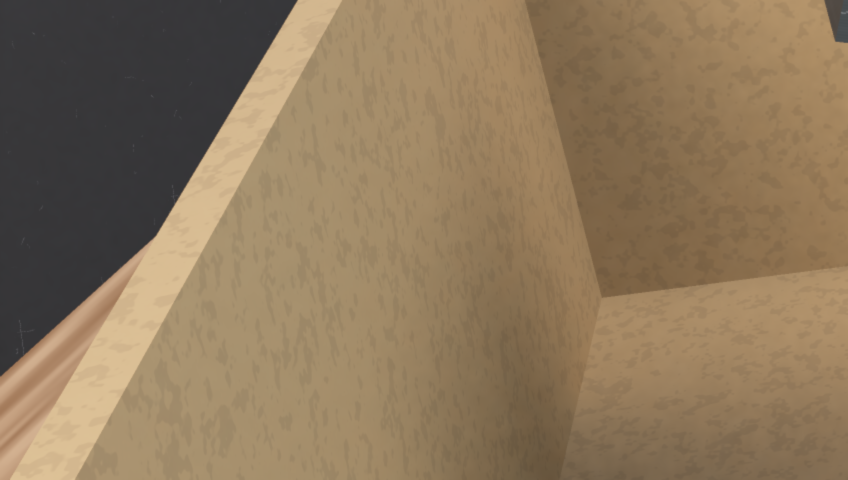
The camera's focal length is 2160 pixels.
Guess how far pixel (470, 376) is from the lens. 0.359 m
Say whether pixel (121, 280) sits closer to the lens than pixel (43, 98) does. Yes
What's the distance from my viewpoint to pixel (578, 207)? 0.453 m
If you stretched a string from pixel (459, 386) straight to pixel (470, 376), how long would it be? 0.007 m
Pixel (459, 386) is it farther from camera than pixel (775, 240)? No
